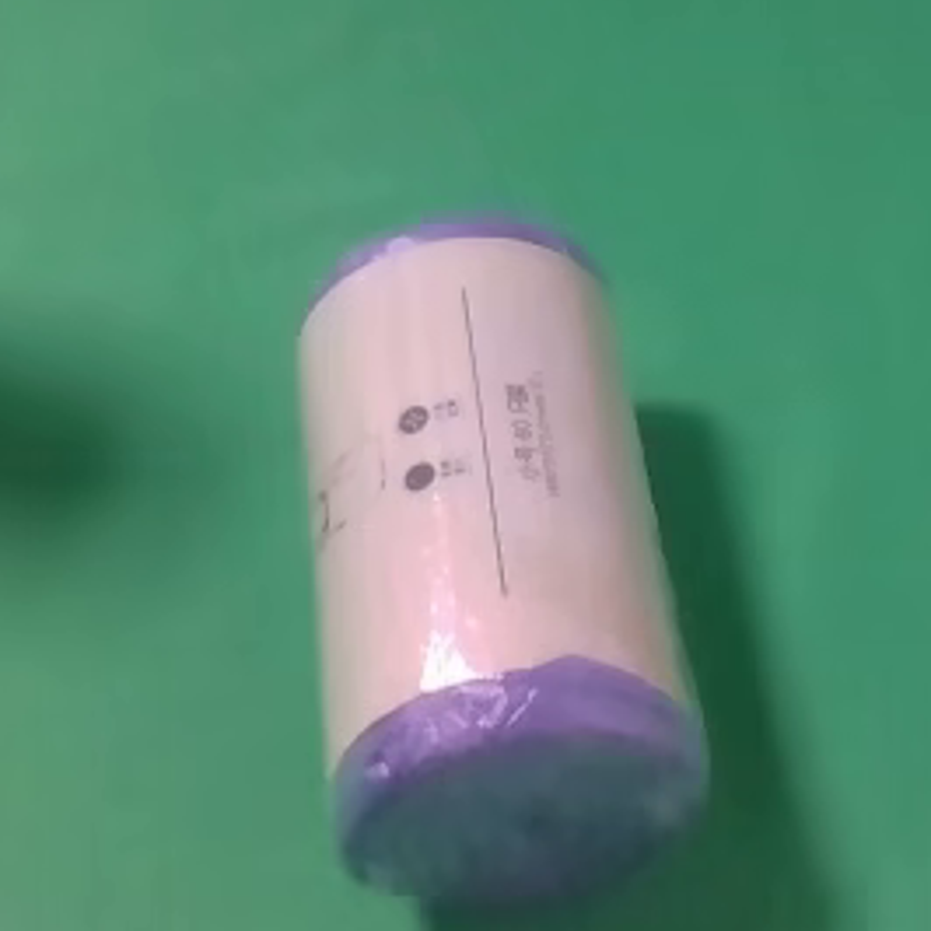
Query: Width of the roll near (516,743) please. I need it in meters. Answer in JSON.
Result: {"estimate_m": 0.060}
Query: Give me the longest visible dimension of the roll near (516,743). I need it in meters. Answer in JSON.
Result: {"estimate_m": 0.124}
